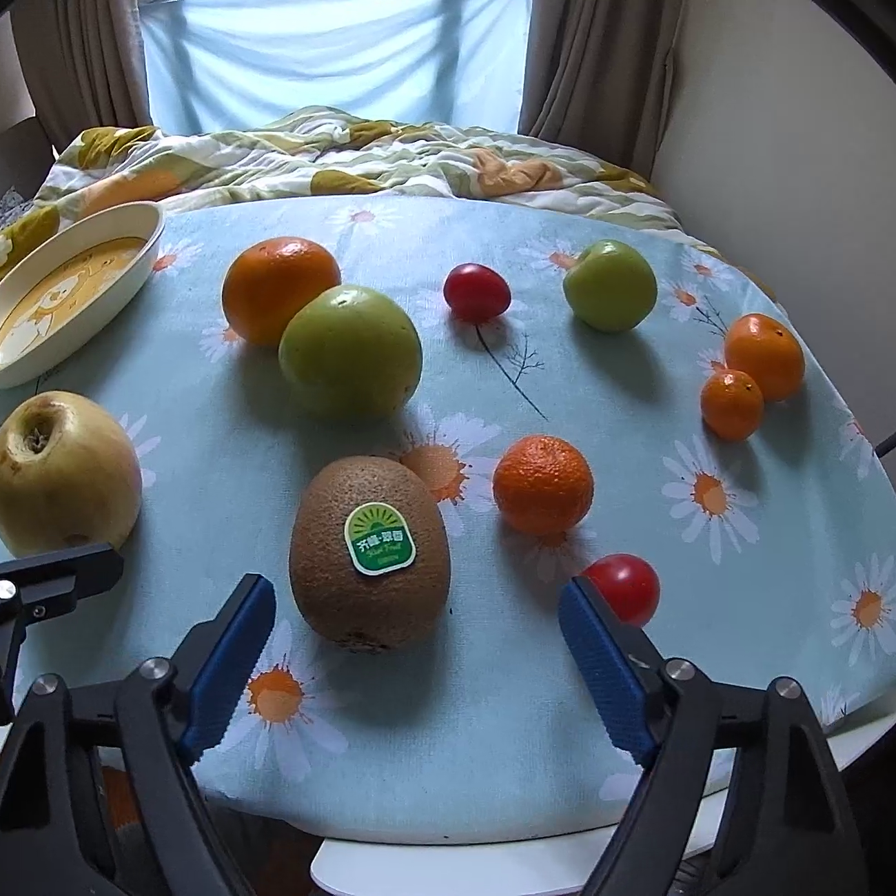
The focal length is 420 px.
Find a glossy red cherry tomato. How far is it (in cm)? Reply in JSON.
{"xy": [475, 293], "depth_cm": 19.9}
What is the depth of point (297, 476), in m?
0.164
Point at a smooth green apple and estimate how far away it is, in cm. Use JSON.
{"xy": [610, 287], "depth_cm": 18.5}
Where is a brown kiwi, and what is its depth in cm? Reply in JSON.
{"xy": [372, 614], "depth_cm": 10.9}
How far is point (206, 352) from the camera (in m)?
0.198
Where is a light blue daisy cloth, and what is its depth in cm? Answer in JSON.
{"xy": [327, 732], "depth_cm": 11.6}
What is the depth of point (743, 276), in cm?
25.4
